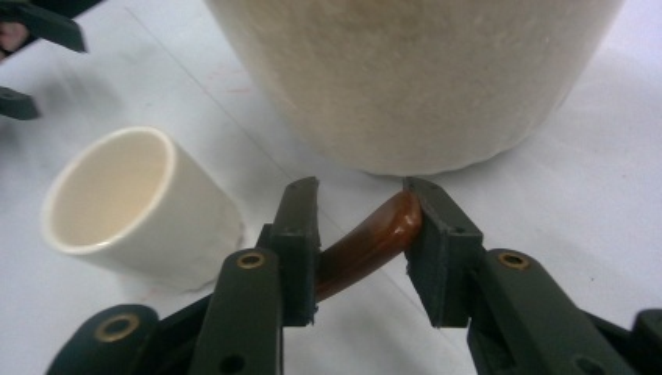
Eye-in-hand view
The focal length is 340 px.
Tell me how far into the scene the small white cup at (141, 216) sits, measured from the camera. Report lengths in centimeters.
12.8

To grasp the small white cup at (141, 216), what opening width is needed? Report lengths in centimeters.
6.1

